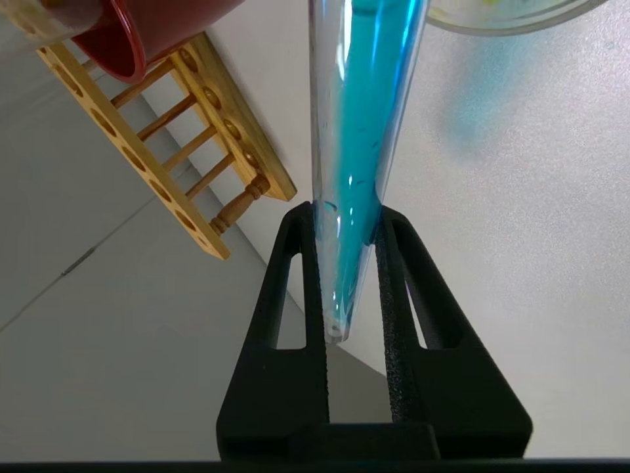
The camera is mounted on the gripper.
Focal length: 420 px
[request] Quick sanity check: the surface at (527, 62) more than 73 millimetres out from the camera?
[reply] Yep.
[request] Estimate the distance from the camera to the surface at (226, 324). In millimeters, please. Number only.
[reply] 641
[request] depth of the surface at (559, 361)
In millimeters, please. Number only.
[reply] 276
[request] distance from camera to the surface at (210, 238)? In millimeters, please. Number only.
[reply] 322
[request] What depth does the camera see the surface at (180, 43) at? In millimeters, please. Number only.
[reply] 158
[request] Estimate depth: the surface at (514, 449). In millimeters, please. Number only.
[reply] 66
